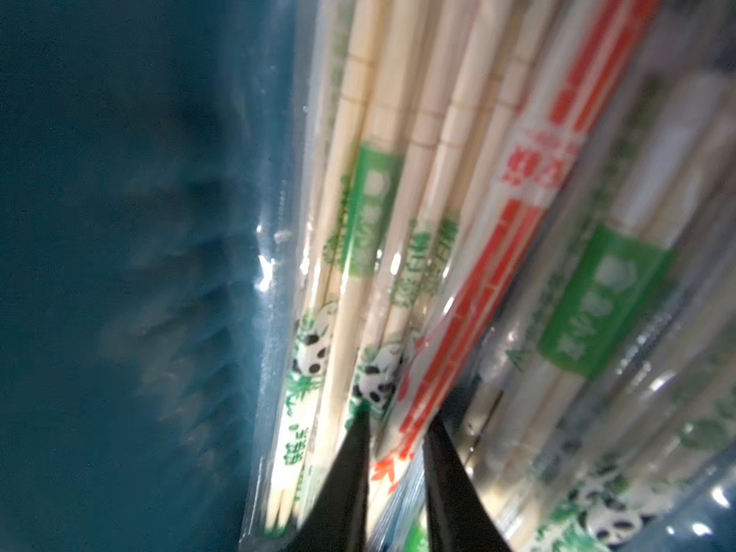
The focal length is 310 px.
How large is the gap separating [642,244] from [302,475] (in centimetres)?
12.6

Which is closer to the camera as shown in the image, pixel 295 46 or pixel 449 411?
pixel 295 46

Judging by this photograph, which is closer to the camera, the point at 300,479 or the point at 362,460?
the point at 362,460

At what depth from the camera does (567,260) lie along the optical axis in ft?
0.220

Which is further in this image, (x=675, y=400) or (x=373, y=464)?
(x=373, y=464)

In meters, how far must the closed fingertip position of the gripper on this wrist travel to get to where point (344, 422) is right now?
0.016

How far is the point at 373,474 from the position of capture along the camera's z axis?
94 mm

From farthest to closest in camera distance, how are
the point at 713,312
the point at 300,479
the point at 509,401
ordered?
the point at 300,479 → the point at 509,401 → the point at 713,312

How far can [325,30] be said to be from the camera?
6.1 centimetres

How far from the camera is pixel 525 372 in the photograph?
0.078m

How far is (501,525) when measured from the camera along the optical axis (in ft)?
0.291

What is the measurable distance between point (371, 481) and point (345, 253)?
0.065 m

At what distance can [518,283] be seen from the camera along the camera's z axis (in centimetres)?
7.3

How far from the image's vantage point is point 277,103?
0.231ft

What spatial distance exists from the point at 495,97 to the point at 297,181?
0.050 meters

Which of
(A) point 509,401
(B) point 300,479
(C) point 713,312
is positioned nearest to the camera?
(C) point 713,312

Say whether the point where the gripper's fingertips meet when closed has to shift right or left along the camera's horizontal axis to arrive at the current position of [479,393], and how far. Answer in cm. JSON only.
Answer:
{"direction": "right", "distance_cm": 2.4}

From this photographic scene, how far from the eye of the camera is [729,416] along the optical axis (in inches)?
2.49

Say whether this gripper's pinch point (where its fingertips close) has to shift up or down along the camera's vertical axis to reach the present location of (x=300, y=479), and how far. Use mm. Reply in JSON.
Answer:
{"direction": "down", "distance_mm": 24}

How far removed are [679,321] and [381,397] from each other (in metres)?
0.073

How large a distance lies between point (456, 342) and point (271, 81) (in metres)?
0.071

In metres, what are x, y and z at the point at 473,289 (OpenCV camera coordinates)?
(0.026, 0.003, 0.073)

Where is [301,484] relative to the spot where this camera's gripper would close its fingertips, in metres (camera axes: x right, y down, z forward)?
(-0.032, 0.026, 0.026)

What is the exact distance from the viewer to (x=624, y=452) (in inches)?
2.85

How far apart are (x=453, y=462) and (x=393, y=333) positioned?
33mm

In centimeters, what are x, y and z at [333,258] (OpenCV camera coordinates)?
(-0.9, -0.4, 8.3)

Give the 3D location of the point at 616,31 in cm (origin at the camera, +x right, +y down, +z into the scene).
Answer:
(4.3, -3.9, 4.9)
